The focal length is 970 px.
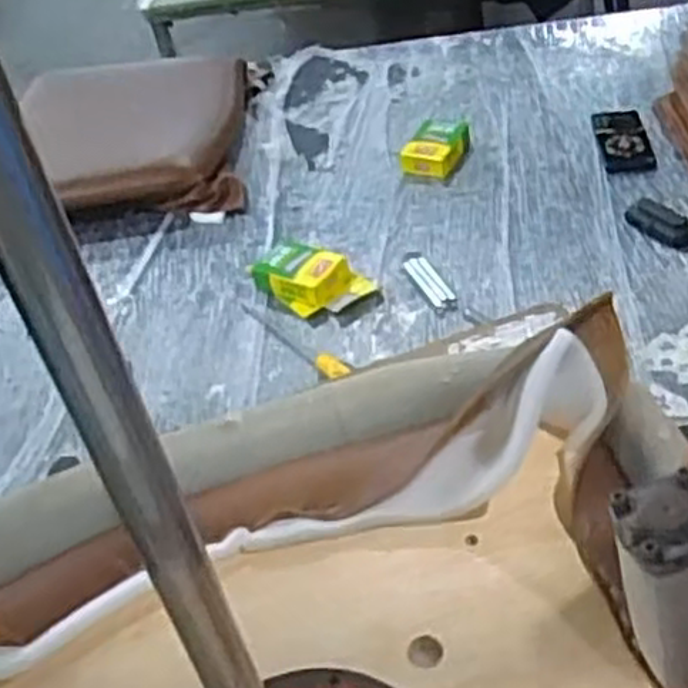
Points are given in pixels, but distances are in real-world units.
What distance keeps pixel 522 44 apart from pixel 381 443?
128.6 cm

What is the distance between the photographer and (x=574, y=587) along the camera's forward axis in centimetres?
55.1

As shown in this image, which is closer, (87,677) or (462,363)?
(87,677)

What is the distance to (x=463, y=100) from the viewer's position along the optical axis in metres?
1.610

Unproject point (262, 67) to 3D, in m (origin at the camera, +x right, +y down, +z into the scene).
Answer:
(-0.143, -0.499, 1.737)

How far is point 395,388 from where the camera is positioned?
0.653 meters

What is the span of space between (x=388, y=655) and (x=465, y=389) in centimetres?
18.4

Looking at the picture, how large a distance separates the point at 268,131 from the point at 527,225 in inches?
19.81

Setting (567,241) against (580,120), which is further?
(580,120)

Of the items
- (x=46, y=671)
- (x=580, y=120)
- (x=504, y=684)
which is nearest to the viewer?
(x=504, y=684)

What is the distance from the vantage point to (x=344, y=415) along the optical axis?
0.652m

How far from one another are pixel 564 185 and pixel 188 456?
0.931 m

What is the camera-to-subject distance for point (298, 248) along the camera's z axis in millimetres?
1321

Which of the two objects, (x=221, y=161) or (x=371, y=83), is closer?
(x=221, y=161)

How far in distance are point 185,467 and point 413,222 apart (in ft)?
2.719

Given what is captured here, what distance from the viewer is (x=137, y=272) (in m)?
1.411

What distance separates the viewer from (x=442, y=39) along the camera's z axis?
1.778m

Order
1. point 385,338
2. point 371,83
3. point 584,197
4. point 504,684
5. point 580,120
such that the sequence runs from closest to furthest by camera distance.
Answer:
1. point 504,684
2. point 385,338
3. point 584,197
4. point 580,120
5. point 371,83

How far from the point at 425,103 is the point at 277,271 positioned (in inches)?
19.60

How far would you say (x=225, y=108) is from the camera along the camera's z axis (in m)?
1.616

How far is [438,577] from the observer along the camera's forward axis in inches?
22.32

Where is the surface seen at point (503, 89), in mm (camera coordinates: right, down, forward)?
(276, -442, 1628)

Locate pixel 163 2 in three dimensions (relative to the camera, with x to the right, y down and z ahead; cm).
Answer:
(-43.5, -83.7, 237.0)
